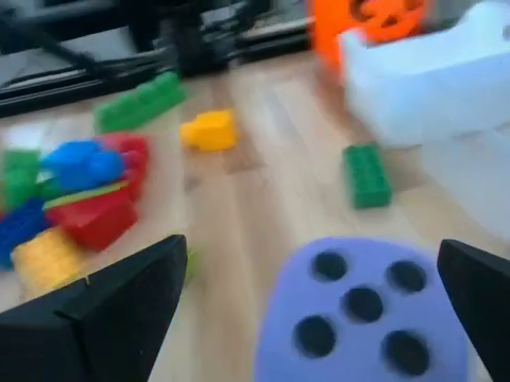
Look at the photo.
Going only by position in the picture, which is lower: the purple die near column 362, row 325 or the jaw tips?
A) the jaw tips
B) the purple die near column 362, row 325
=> B
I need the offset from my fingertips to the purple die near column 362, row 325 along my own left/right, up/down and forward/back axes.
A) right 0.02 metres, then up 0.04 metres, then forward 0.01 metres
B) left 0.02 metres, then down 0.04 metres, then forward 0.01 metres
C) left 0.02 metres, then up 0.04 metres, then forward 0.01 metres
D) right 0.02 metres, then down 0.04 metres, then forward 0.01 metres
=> D
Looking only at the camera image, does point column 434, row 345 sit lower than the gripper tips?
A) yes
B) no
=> A
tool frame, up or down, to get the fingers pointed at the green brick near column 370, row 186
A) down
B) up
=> A
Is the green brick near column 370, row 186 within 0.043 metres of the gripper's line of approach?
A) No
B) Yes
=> A
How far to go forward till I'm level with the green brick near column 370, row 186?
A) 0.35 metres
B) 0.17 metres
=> B
